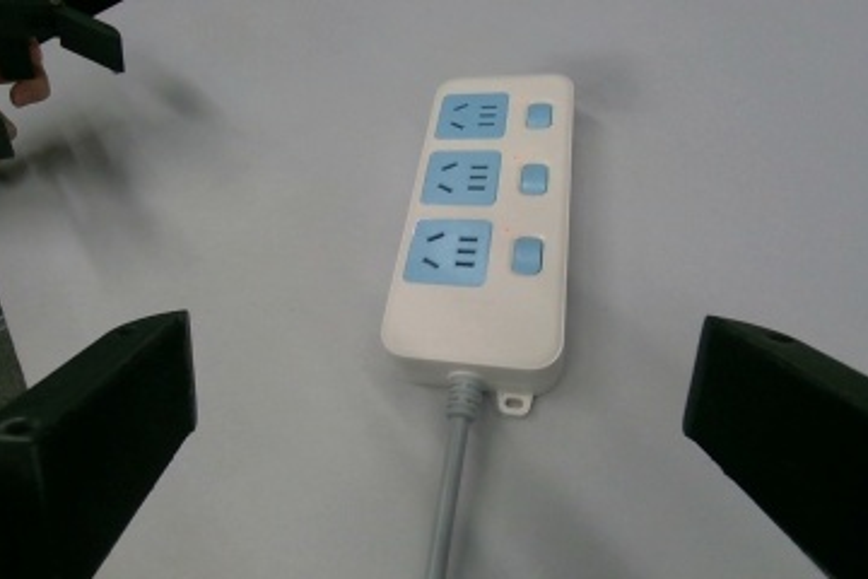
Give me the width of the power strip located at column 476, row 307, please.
0.068 meters
